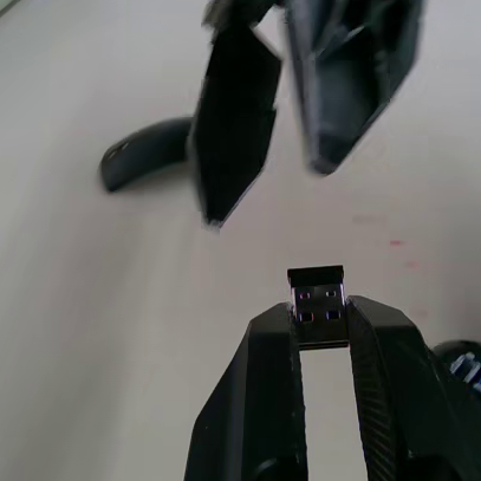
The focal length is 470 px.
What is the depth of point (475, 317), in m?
0.27
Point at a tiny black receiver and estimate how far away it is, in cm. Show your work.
Position in the image: (316, 290)
Edge pixels: (315, 267), (320, 347)
Size in pixels = sqrt((320 - 315)^2 + (347 - 267)^2) = 80 px
Physical size: about 1.8 cm
Depth = focal length * physical size / size in pixels = 470 * 1.8 / 80 = 10.6 cm
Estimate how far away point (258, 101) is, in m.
0.17
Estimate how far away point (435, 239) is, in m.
0.30
